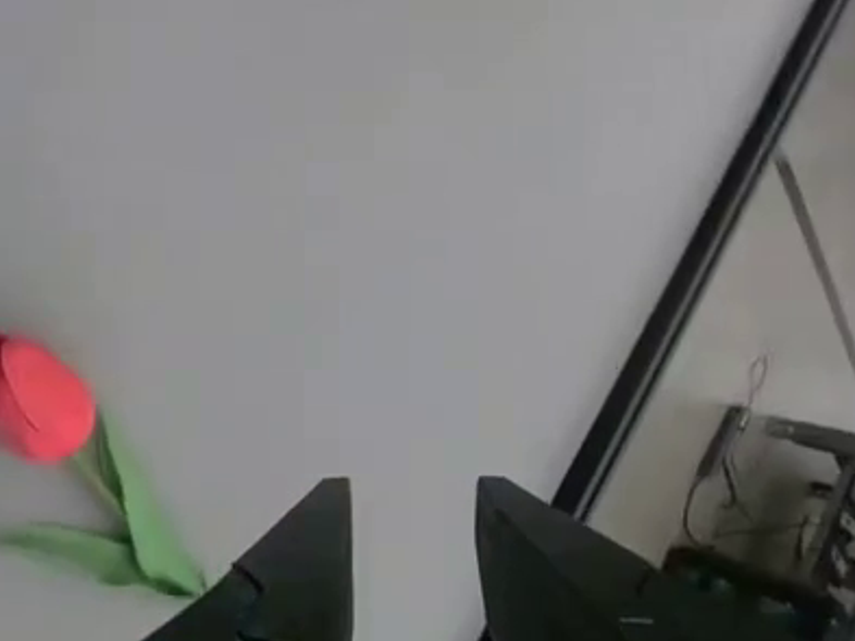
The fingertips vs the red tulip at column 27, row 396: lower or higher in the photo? In the photo, the fingertips appear lower than the red tulip at column 27, row 396.
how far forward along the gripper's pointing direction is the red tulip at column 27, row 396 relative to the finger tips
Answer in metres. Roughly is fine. Roughly 0.10 m ahead of the tips.
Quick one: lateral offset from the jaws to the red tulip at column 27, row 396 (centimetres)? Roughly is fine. 11 cm left to line up with the red tulip at column 27, row 396.
